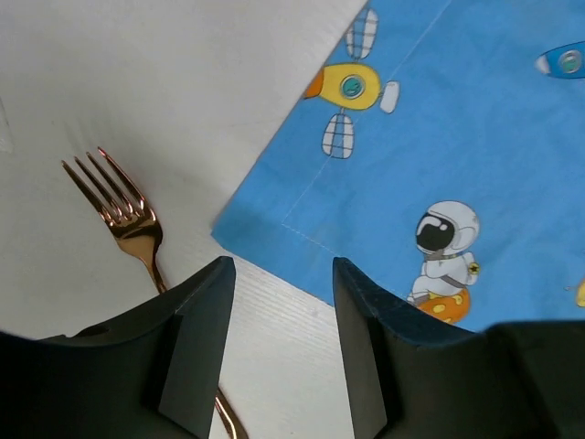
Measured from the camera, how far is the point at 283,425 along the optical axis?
24.0 cm

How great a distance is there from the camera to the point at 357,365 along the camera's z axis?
93mm

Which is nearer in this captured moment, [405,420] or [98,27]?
[405,420]

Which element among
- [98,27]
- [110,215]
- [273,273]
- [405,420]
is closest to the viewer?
[405,420]

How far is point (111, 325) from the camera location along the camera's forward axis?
3.07 inches

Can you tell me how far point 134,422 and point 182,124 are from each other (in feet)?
0.431

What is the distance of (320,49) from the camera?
16.2 centimetres

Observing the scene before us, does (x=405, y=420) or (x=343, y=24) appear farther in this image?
(x=343, y=24)

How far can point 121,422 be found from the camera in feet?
0.201

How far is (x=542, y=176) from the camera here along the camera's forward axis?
0.656 feet

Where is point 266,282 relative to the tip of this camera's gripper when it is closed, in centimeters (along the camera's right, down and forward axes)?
(-1.0, 1.6, 5.0)

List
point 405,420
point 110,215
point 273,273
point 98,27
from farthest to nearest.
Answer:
point 273,273, point 110,215, point 98,27, point 405,420

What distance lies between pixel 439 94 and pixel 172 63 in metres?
0.128

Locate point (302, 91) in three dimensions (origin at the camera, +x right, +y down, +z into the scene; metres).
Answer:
(0.003, -0.062, 0.167)

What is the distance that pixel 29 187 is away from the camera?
0.541 ft

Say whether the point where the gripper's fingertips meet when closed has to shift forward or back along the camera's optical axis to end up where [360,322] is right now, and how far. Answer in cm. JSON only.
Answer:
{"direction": "back", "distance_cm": 6.2}

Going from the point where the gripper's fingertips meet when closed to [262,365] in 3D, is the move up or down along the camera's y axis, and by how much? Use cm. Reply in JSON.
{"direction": "down", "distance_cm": 7.0}

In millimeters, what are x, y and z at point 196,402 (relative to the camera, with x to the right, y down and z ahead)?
(-27, 48, 95)

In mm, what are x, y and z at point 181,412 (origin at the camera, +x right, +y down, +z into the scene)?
(-27, 44, 84)

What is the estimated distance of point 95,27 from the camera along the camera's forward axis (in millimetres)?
147

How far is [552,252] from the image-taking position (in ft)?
0.716

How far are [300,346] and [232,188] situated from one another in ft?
0.347

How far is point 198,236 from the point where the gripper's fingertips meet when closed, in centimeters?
5.7

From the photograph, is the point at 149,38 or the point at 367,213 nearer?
the point at 149,38

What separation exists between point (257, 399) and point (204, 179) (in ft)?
0.477

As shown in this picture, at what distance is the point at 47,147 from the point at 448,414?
184mm
